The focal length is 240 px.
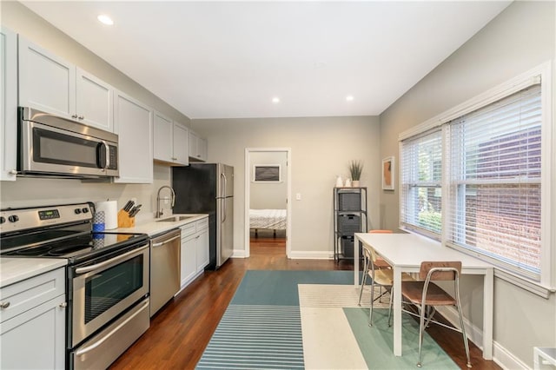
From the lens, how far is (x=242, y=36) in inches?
83.0

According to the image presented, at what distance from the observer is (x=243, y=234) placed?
470 centimetres

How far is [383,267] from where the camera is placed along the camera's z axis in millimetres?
2932

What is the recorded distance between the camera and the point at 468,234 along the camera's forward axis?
226 cm

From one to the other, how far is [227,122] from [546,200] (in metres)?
4.37

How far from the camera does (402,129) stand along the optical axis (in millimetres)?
3533

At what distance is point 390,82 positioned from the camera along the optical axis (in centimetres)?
307

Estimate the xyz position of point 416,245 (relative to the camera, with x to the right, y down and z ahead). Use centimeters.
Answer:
(145, 63, 255)

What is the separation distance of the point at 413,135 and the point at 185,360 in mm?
3444

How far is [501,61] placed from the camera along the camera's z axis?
1.83m

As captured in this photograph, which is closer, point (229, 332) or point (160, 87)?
point (229, 332)

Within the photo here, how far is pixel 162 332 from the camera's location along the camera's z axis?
7.39ft

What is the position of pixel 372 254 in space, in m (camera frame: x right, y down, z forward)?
(0.93, 0.69, 2.39)

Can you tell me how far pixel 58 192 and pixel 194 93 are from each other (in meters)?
2.03

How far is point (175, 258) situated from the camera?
111 inches

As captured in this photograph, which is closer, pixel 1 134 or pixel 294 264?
pixel 1 134

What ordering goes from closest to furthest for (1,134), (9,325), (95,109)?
1. (9,325)
2. (1,134)
3. (95,109)

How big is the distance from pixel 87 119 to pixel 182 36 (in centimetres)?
108

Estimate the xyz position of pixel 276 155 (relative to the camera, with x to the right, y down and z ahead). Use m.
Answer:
(-0.04, -0.91, 7.39)

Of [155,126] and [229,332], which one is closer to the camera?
[229,332]

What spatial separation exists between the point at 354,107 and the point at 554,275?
10.4 feet

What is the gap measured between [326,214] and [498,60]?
3213mm

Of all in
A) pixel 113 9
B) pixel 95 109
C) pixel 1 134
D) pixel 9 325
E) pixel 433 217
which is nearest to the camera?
pixel 9 325
